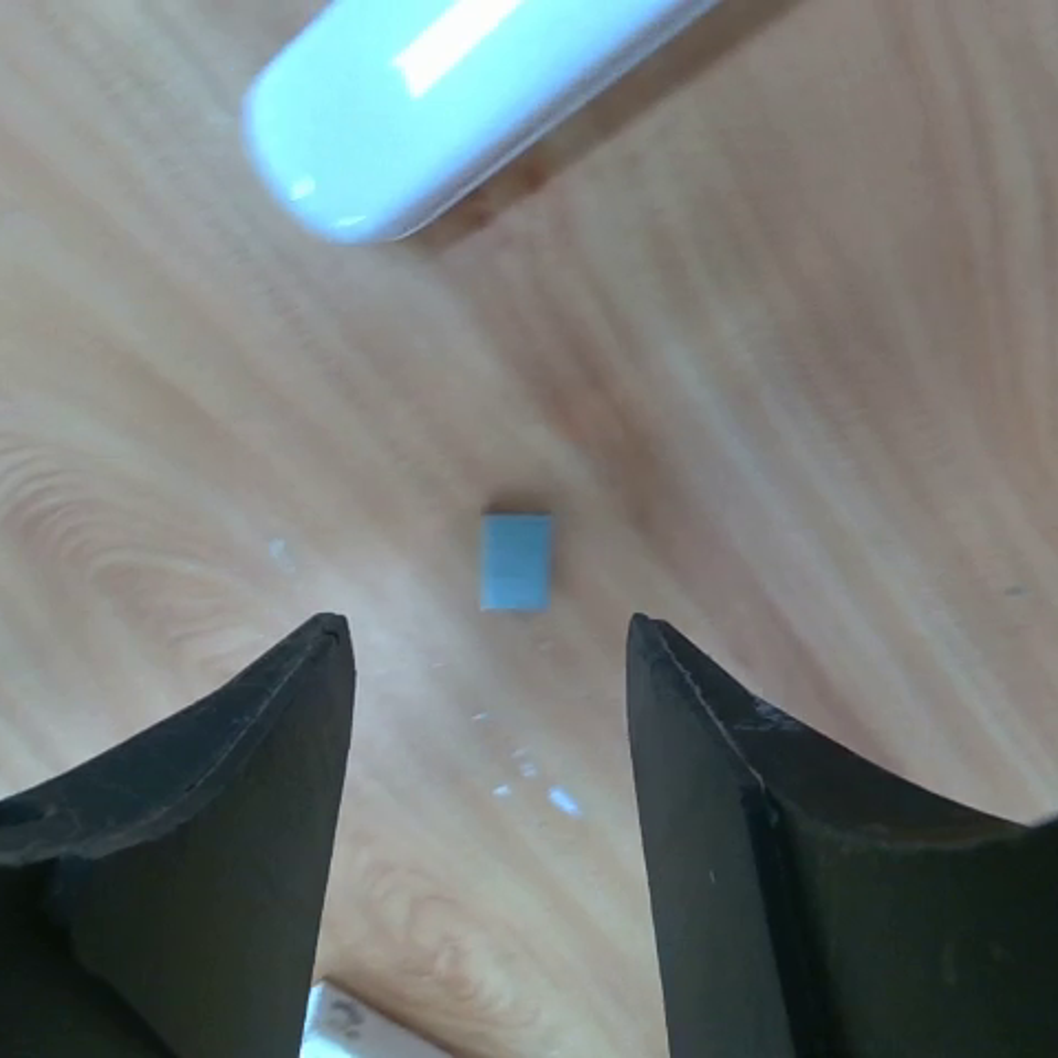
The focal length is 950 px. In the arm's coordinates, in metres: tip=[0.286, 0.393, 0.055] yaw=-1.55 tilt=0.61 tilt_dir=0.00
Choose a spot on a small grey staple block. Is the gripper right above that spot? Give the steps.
Small grey staple block: at (514, 567)
Where the gripper would land: (458, 564)
Gap right in the picture ≈ 0.011 m
Gap up in the picture ≈ 0.001 m
Picture right, in the arm's axes = (cos(yaw), sin(yaw)) = (cos(-1.55), sin(-1.55)) = (0.021, -1.000)
Picture up, in the arm's axes = (-sin(yaw), cos(yaw)) = (1.000, 0.021)
Move = gap right · picture right + gap up · picture up = 0.011 · (0.021, -1.000) + 0.001 · (1.000, 0.021) = (0.001, -0.011) m
Goal = tip + move = (0.286, 0.393) + (0.001, -0.011) = (0.287, 0.382) m
Distance to move = √(0.001² + (-0.011)²) = 0.011 m
Lined up (within 0.02 m)? 0.011 < 0.02, so yes
